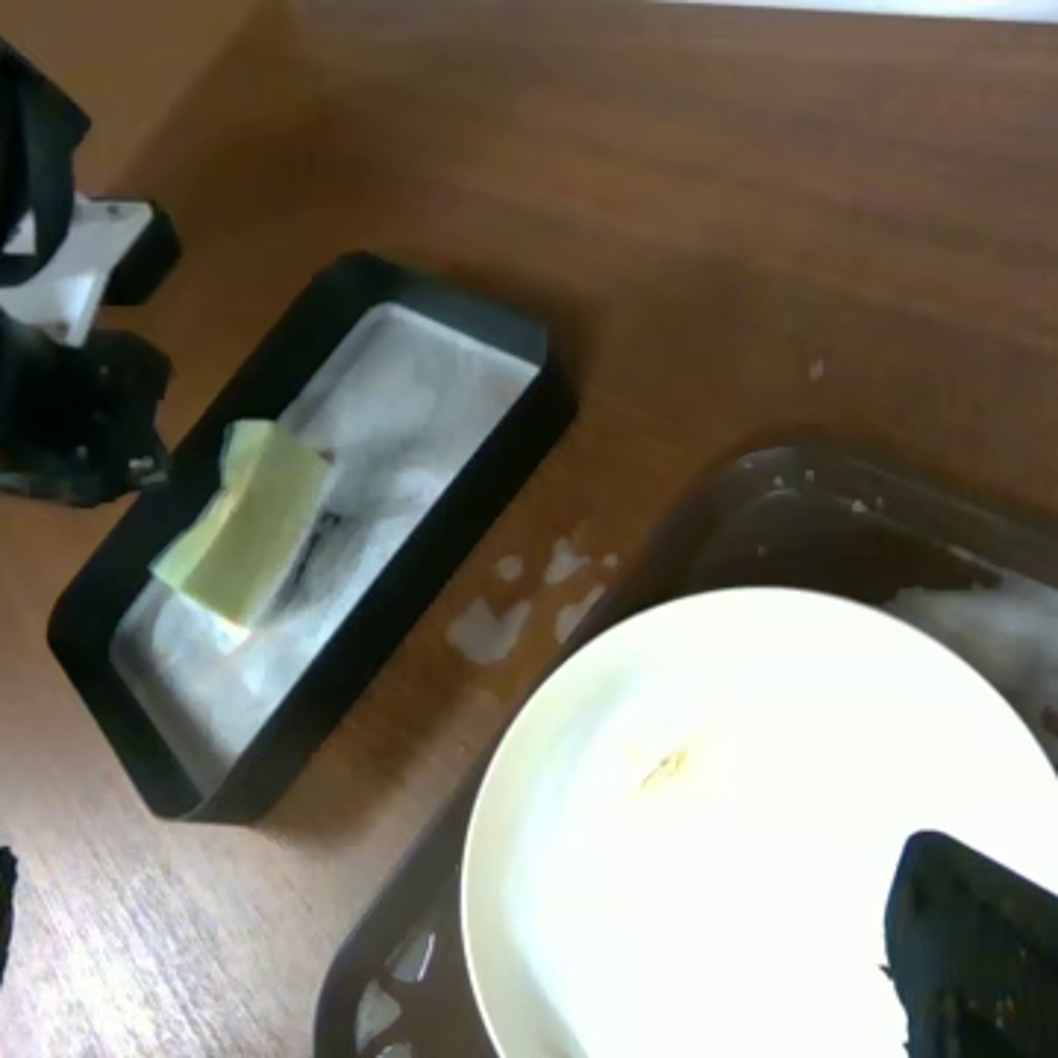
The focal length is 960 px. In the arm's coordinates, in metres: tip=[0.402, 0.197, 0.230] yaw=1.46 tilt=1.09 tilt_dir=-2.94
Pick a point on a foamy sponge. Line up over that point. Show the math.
Foamy sponge: at (227, 562)
Going straight down, the gripper lands at: (868, 1052)
Gap right in the image ~ -0.210 m
Gap up in the image ~ 0.189 m
Image right, in the arm's axes = (cos(yaw), sin(yaw)) = (cos(1.46), sin(1.46)) = (0.111, 0.994)
Image up, in the arm's axes = (-sin(yaw), cos(yaw)) = (-0.994, 0.111)
Move = gap right * image right + gap up * image up = -0.210 * (0.111, 0.994) + 0.189 * (-0.994, 0.111) = (-0.211, -0.188) m
Target = tip + move = (0.402, 0.197) + (-0.211, -0.188) = (0.191, 0.009) m
Length of the move = sqrt((-0.211)**2 + (-0.188)**2) = 0.283 m
Lined up to begin with (within 0.02 m)? 0.283 >= 0.02, so no
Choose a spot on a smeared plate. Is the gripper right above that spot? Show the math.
Smeared plate: at (762, 733)
Going straight down, the gripper lands at: (868, 1052)
Gap right in the image ~ -0.013 m
Gap up in the image ~ 0.096 m
Image right, in the arm's axes = (cos(yaw), sin(yaw)) = (cos(1.46), sin(1.46)) = (0.111, 0.994)
Image up, in the arm's axes = (-sin(yaw), cos(yaw)) = (-0.994, 0.111)
Move = gap right * image right + gap up * image up = -0.013 * (0.111, 0.994) + 0.096 * (-0.994, 0.111) = (-0.097, -0.002) m
Target = tip + move = (0.402, 0.197) + (-0.097, -0.002) = (0.305, 0.195) m
Length of the move = sqrt((-0.097)**2 + (-0.002)**2) = 0.097 m
Lined up (within 0.02 m)? 0.097 >= 0.02, so no
